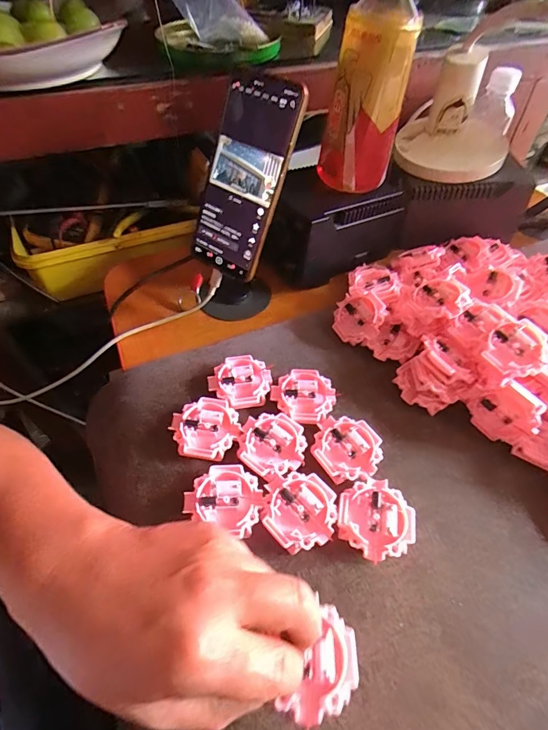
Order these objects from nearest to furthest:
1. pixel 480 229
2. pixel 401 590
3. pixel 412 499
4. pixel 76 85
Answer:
pixel 401 590
pixel 412 499
pixel 76 85
pixel 480 229

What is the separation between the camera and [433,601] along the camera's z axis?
252 mm

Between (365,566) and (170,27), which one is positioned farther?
(170,27)

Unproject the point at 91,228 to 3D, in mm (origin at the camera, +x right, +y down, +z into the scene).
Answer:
(-243, -181, 508)

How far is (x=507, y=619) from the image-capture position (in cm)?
24.8

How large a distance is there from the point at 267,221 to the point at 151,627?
305 mm

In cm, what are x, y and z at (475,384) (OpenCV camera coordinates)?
(17.4, 1.7, 32.9)

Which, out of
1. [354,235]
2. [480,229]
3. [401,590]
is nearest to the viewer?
[401,590]

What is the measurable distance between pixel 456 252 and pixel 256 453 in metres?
0.338

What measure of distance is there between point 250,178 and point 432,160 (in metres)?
0.259

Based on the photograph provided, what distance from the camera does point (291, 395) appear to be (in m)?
0.334

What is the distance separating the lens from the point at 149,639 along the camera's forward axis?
157 millimetres

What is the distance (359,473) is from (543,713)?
0.165 meters

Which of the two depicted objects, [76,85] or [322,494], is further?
[76,85]

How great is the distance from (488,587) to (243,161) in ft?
1.245

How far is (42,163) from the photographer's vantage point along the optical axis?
465 millimetres

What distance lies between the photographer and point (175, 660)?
0.152m

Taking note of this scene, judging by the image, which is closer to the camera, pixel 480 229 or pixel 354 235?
pixel 354 235

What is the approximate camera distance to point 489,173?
45.2 cm

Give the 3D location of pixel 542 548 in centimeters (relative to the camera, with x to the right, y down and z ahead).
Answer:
(19.4, 13.2, 27.6)

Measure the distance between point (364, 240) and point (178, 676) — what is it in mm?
421

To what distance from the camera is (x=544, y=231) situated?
53.2 centimetres

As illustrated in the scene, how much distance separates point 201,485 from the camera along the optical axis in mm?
280
